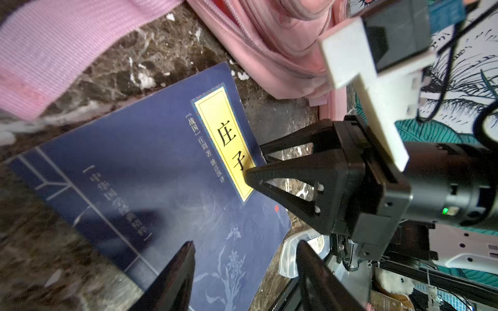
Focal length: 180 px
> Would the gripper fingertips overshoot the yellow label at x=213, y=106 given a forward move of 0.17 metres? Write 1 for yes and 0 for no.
1
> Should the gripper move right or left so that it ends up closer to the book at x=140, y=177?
Left.
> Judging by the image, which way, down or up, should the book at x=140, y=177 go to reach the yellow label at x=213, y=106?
Up.
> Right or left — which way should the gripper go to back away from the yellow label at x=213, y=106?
Right.
